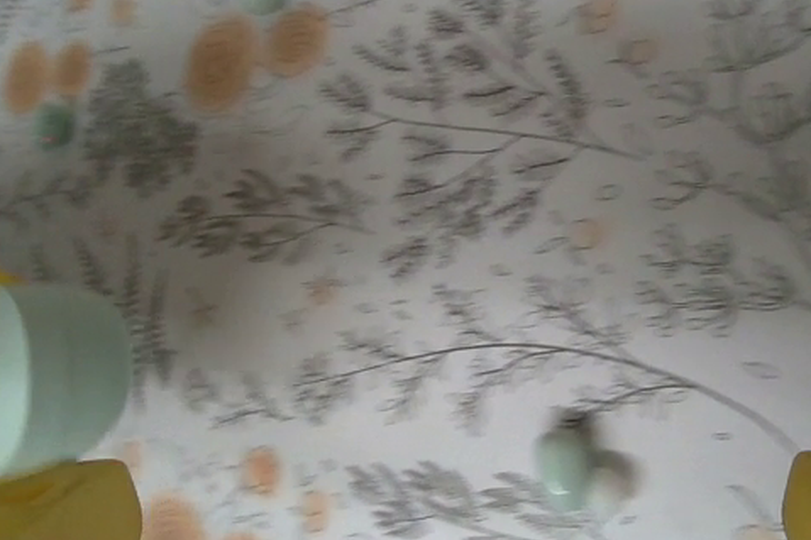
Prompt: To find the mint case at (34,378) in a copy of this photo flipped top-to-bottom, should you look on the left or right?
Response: left

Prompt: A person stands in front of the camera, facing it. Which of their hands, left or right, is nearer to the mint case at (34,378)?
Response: right

